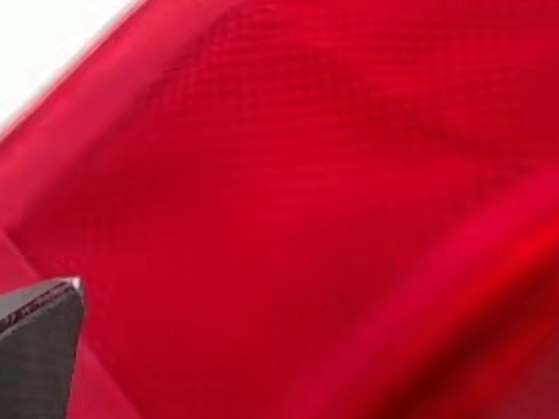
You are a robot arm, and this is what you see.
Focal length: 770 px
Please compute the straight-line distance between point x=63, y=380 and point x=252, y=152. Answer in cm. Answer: 8.6 centimetres
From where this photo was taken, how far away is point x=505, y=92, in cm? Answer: 16.3 centimetres
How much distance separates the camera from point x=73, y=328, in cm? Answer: 10.2 centimetres
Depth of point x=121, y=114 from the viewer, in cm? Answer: 18.9 centimetres
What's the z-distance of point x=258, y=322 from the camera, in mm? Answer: 147 millimetres
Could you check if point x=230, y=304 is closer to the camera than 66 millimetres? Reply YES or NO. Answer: NO
